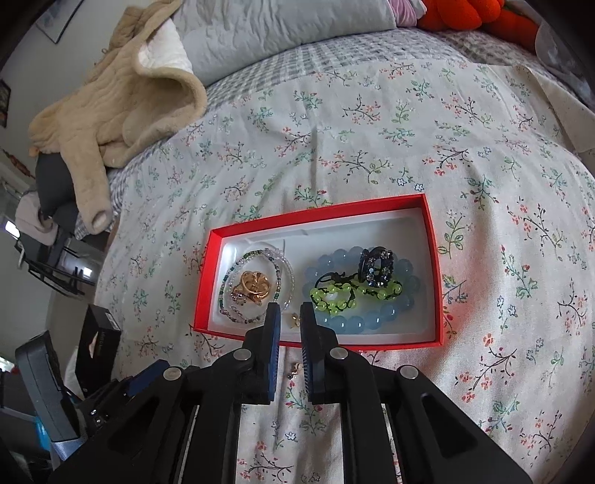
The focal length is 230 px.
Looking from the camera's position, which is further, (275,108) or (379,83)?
(275,108)

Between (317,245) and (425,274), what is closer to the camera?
(425,274)

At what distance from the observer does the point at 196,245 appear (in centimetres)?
28.6

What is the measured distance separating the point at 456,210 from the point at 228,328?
0.727ft

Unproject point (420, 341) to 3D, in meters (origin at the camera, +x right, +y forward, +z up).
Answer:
(0.072, 0.106, -0.050)

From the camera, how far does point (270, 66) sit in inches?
16.04

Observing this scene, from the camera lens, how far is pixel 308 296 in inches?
6.21

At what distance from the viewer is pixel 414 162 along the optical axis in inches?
7.75

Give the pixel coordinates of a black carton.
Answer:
(99, 335)

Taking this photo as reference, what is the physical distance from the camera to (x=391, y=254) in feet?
0.406

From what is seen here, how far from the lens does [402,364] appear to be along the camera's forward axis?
141 mm

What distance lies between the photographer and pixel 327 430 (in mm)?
139

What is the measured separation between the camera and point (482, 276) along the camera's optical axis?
13.3cm

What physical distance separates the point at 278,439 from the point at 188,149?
0.486 metres

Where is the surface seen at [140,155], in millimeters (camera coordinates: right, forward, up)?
(-440, 520, 284)

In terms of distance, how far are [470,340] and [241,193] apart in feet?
0.995

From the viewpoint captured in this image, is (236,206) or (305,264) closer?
(305,264)

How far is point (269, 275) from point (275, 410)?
123 millimetres
